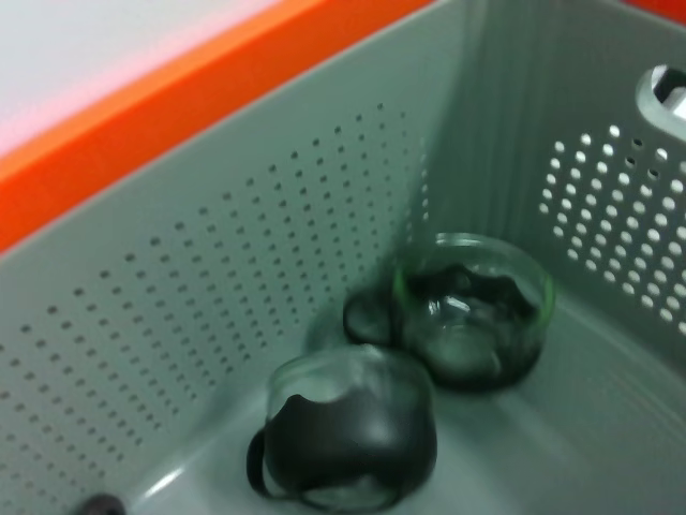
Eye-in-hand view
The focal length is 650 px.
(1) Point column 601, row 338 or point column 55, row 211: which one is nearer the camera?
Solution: point column 55, row 211
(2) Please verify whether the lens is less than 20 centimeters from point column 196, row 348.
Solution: no
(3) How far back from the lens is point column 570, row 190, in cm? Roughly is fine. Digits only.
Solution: 29
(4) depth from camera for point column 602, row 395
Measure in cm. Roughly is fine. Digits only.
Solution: 31
